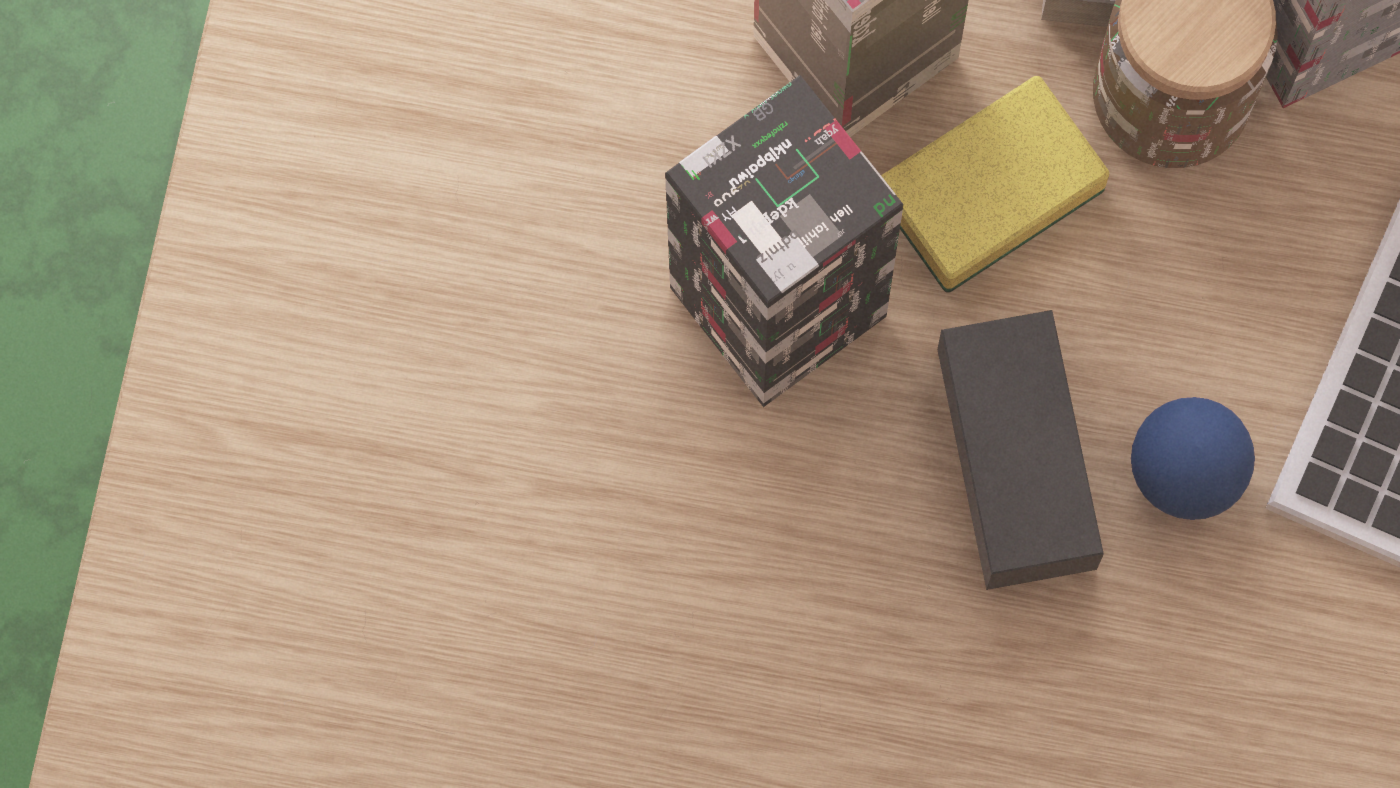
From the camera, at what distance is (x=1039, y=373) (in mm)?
1930

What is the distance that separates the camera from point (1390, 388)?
1.95 m

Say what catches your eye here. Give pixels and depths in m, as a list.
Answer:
- sponge (995, 183): 1.963 m
- box (1019, 450): 1.921 m

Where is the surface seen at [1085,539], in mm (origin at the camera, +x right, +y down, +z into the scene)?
(176, 66, 1911)

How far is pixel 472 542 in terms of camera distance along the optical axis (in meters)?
1.95

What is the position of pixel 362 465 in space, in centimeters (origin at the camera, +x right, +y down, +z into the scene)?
(-15.8, 3.4, 196.0)

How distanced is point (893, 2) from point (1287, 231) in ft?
0.85

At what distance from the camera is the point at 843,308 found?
1.89 meters

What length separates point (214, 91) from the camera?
6.575 feet

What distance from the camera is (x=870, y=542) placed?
6.398 ft

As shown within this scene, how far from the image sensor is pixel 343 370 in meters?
1.97

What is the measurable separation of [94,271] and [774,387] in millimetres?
832

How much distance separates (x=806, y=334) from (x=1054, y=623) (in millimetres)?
185

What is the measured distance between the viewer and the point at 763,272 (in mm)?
1784

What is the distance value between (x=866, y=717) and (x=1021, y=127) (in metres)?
0.29
